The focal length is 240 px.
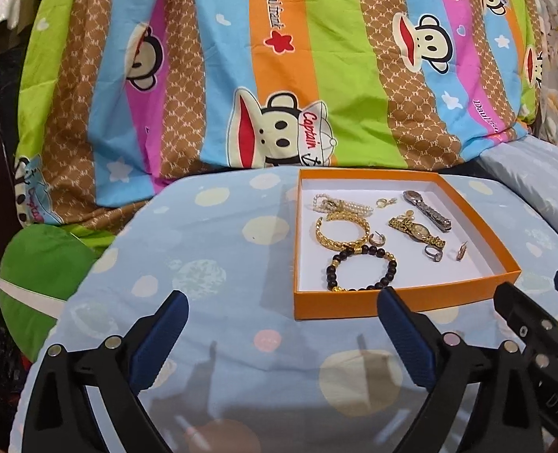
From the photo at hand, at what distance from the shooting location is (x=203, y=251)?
241 mm

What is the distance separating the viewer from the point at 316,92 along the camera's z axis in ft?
1.432

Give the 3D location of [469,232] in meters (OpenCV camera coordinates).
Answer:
(0.222, 0.008, 0.219)

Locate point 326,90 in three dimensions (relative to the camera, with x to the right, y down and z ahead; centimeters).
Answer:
(9.8, -27.7, 43.4)

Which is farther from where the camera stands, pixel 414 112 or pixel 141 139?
pixel 141 139

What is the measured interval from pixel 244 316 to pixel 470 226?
262mm

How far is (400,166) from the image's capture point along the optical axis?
1.425 ft

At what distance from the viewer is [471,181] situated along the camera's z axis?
1.099ft

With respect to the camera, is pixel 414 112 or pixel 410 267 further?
pixel 414 112

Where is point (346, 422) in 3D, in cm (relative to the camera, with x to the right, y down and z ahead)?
(4.0, 11.5, 10.4)

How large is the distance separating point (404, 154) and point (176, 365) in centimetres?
51.9

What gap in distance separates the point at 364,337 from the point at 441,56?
0.694m

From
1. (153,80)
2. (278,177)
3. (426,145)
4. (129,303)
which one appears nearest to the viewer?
(129,303)

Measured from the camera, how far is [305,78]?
0.432 meters

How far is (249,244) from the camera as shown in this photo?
0.805 ft

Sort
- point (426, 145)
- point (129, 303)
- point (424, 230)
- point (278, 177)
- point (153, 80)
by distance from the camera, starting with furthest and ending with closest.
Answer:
point (153, 80), point (426, 145), point (278, 177), point (424, 230), point (129, 303)

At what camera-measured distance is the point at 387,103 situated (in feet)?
1.404

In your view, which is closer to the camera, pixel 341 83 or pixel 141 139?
pixel 341 83

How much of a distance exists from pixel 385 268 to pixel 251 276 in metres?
0.121

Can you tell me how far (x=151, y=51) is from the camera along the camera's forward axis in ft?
1.410

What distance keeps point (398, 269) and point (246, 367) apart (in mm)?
152

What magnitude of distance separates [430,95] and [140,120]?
685 millimetres

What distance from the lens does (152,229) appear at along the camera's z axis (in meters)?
0.280
